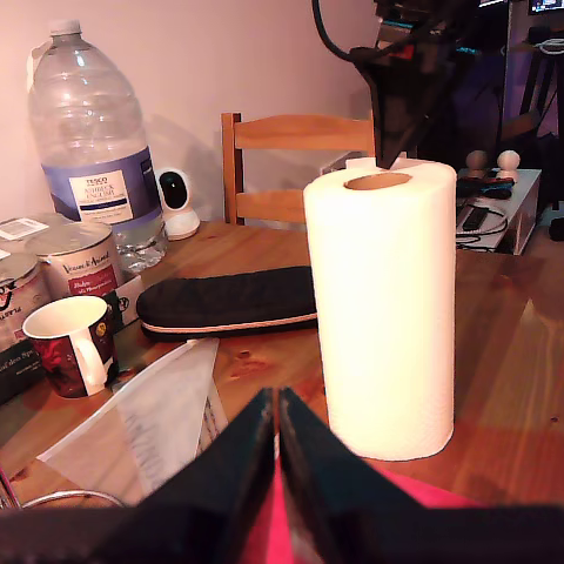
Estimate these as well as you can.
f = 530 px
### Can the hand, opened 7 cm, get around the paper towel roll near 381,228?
no

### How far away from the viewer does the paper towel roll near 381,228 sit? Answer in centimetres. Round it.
around 33 cm

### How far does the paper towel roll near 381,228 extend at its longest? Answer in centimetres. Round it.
around 22 cm

